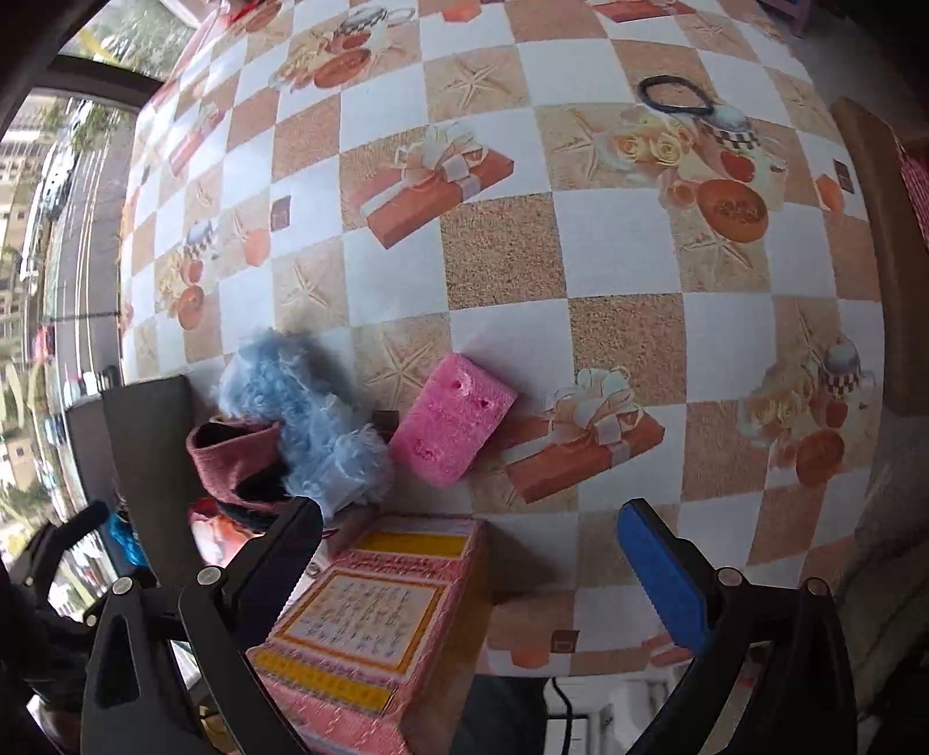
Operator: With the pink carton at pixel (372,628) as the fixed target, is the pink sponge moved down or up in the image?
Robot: down
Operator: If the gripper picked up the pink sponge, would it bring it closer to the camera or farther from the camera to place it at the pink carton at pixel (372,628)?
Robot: closer
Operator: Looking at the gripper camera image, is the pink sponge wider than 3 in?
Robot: nope
